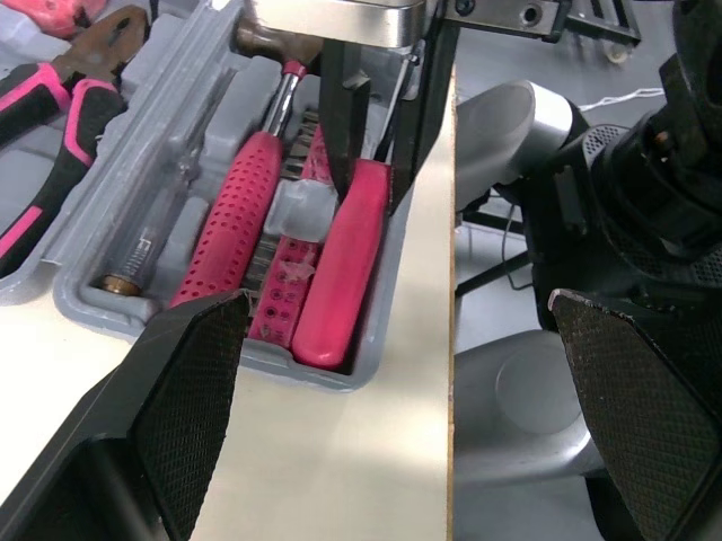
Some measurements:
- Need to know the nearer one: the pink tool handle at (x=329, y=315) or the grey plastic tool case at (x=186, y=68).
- the pink tool handle
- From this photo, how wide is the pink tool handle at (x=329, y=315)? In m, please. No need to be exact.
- 0.02 m
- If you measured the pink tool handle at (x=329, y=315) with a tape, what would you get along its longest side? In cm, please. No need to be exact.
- 9 cm
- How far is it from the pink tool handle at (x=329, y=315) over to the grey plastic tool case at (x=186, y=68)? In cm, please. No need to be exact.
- 14 cm
